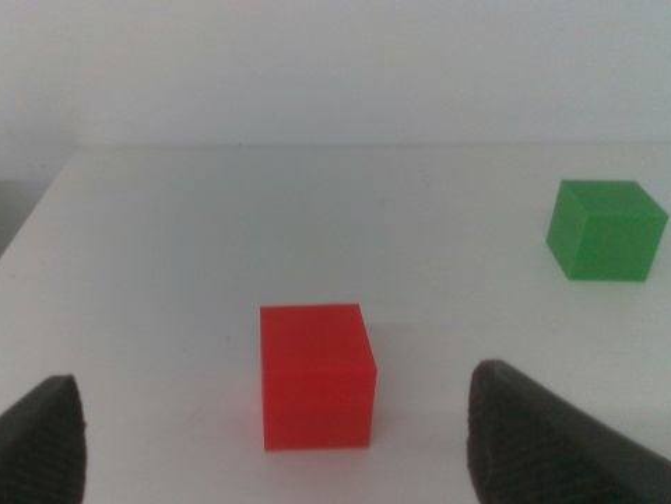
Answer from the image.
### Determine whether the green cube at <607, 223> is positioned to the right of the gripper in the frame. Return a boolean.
True

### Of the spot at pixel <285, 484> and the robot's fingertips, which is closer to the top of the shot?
The robot's fingertips.

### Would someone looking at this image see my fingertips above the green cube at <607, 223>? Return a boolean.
False.

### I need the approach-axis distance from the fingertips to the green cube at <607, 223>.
29.0 cm.

